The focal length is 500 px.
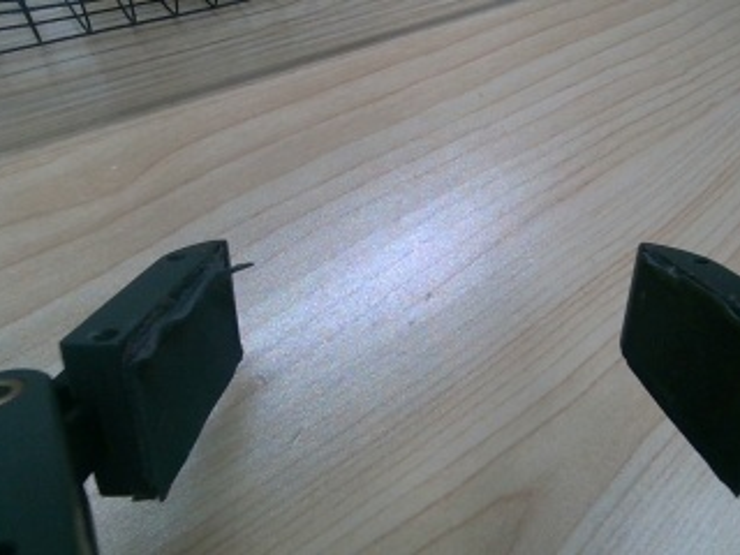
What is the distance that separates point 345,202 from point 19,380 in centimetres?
9.5

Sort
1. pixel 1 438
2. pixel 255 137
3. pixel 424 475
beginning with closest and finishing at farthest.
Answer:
pixel 1 438
pixel 424 475
pixel 255 137

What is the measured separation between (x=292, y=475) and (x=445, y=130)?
0.12 meters

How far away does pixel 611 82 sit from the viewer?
0.641ft

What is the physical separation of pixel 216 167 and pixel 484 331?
0.293 feet

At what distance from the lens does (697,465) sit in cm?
12.9

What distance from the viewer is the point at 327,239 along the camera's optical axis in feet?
0.47

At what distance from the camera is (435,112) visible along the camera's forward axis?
0.562 feet

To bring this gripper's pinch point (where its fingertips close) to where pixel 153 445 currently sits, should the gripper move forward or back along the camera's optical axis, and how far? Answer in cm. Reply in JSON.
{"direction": "back", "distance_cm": 3.7}

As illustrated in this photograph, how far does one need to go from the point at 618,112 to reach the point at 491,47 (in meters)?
0.06

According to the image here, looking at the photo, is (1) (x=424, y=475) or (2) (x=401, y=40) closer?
(1) (x=424, y=475)

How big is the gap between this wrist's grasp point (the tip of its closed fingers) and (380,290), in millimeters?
30

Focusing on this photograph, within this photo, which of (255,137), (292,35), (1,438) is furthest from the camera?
(292,35)

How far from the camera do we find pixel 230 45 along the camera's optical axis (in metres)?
0.17

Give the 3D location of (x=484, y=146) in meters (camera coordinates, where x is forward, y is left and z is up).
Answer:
(0.168, -0.039, 0.044)

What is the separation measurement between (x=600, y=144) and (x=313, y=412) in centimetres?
13.9

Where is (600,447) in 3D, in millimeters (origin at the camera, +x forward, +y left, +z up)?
(127, -60, -44)

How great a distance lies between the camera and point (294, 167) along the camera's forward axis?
0.496ft

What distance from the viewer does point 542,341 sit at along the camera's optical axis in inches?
5.45

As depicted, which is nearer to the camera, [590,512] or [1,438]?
[1,438]

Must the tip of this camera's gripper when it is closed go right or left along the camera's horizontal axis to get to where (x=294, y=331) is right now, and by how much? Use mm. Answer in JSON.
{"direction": "left", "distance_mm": 35}

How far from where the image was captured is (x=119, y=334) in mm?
70

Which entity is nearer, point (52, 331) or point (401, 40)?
point (52, 331)

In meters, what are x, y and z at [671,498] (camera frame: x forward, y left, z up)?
(0.124, -0.078, -0.057)

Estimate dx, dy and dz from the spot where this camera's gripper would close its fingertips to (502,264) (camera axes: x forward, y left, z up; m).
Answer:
(0.037, -0.023, 0.006)

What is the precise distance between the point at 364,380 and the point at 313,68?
0.354ft

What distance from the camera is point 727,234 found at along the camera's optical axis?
169 mm
